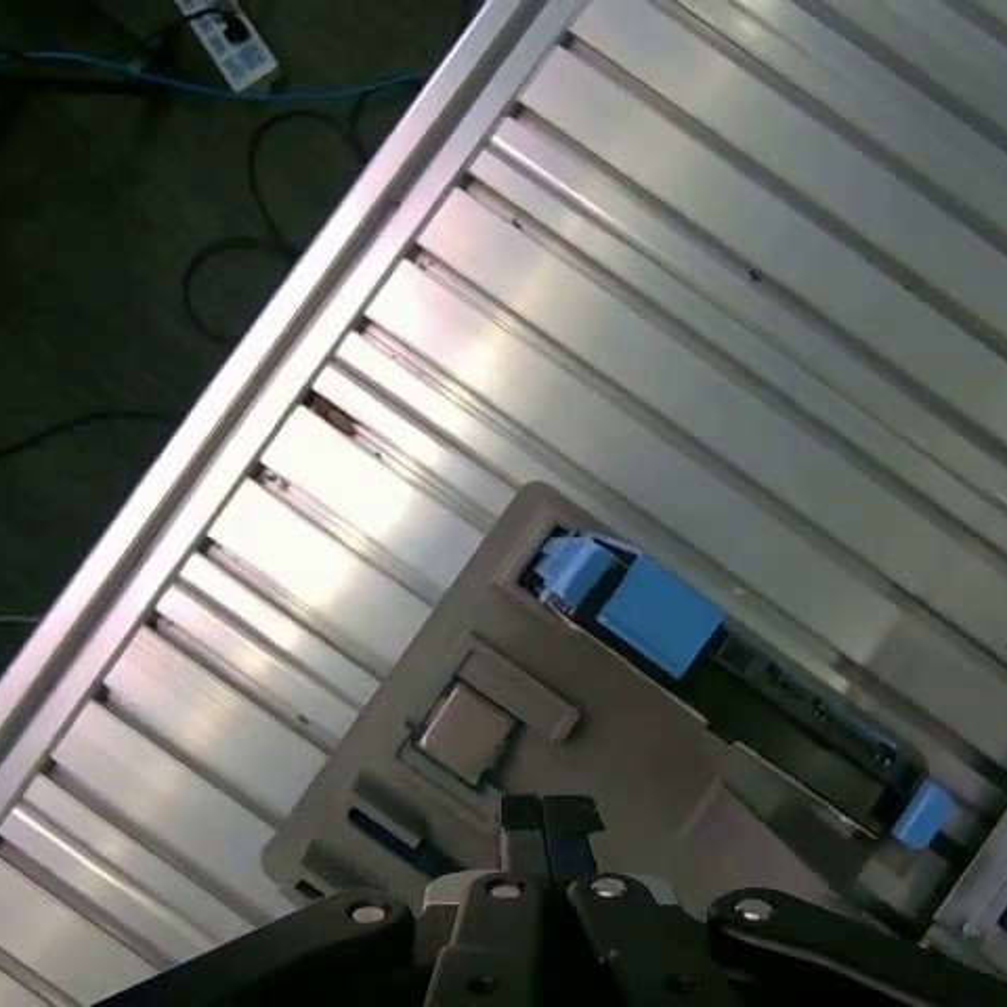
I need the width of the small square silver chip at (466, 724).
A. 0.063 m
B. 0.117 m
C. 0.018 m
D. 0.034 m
D. 0.034 m
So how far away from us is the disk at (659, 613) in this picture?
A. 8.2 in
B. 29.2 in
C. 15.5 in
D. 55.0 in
A. 8.2 in
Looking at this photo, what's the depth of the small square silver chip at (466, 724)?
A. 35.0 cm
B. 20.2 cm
A. 35.0 cm
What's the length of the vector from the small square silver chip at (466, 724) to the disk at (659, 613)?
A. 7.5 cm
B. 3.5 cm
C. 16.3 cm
C. 16.3 cm
